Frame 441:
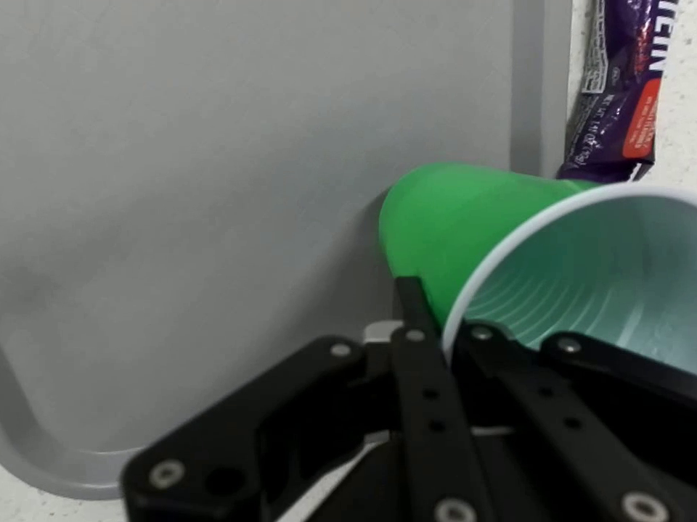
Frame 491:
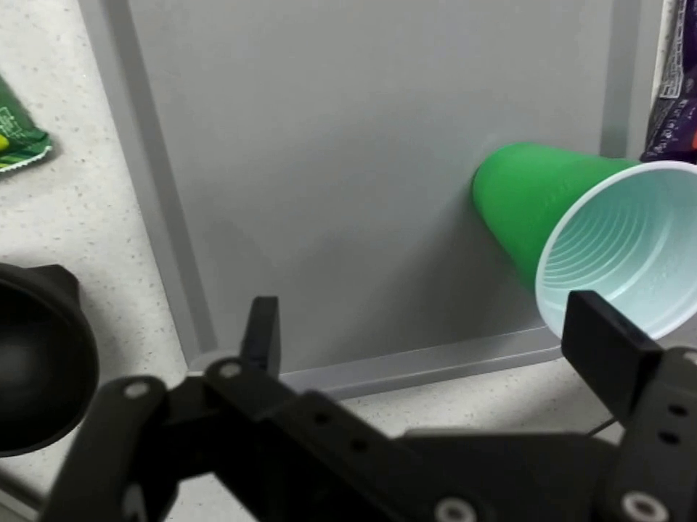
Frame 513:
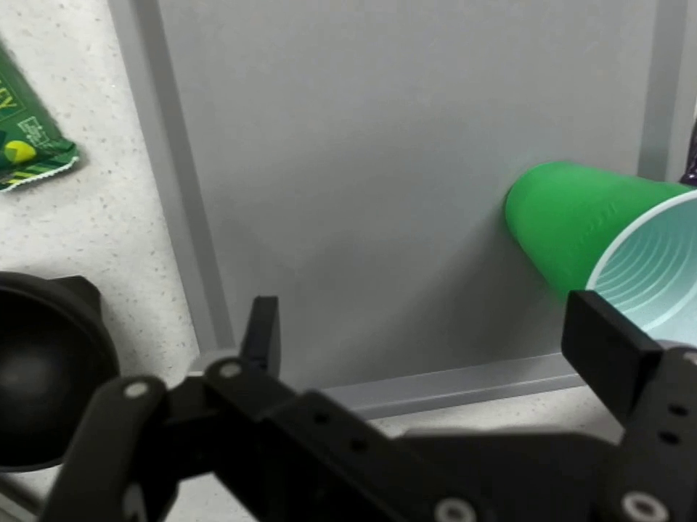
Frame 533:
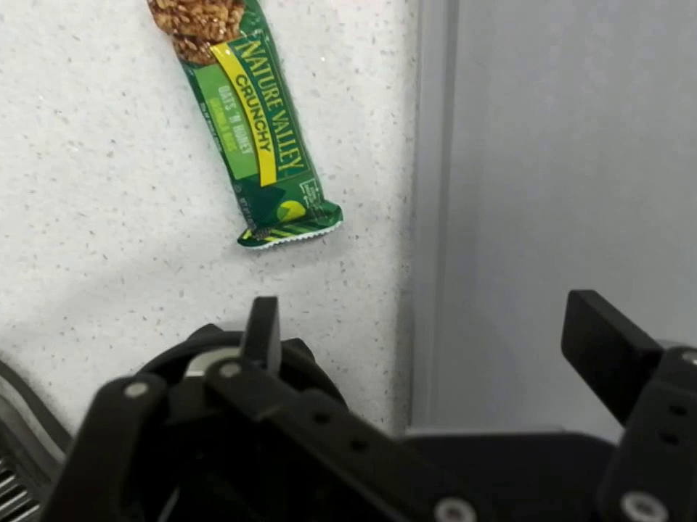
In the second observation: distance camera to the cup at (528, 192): 26.7 cm
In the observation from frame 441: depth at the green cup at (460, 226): 15.5 cm
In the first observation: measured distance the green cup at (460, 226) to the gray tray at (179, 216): 14.6 cm
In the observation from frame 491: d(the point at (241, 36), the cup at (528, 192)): 17.2 cm
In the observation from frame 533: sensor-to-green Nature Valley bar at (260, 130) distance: 24.4 cm
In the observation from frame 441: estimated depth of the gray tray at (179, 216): 24.7 cm
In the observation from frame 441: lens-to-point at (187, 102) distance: 22.7 cm
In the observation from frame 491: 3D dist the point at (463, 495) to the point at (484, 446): 2.2 cm
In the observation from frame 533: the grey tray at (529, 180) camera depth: 28.4 cm
